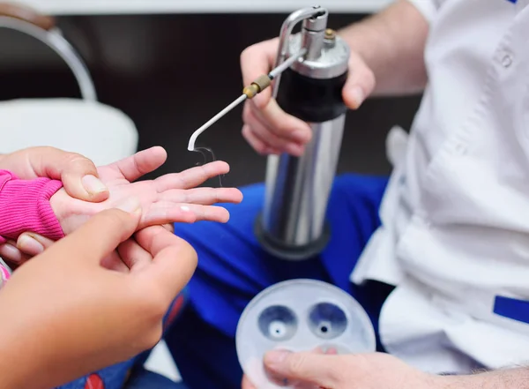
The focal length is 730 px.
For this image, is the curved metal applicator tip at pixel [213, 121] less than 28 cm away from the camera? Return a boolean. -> false
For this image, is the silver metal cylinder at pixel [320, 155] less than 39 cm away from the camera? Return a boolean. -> false
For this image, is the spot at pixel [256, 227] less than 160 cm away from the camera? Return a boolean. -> true
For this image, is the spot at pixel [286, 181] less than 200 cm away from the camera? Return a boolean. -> true
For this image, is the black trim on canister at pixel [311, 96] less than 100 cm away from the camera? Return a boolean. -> true
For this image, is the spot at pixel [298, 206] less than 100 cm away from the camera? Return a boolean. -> true
